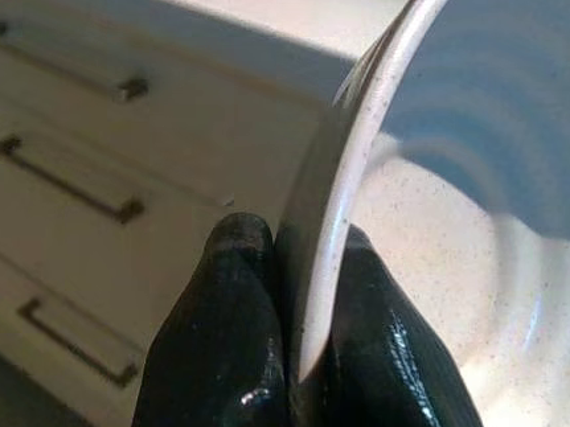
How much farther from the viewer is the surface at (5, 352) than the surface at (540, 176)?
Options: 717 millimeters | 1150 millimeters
717 millimeters
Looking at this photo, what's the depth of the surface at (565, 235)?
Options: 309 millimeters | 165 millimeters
165 millimeters
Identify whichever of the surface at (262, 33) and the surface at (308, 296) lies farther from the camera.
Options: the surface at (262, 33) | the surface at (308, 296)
the surface at (262, 33)
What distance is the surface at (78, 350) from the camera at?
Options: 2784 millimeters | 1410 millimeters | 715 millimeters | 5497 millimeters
715 millimeters
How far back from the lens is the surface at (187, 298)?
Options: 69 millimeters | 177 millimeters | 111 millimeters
69 millimeters
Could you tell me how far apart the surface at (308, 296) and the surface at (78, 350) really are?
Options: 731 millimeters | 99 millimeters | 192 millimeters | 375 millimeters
731 millimeters
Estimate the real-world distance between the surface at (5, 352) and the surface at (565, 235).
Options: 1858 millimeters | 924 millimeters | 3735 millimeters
924 millimeters
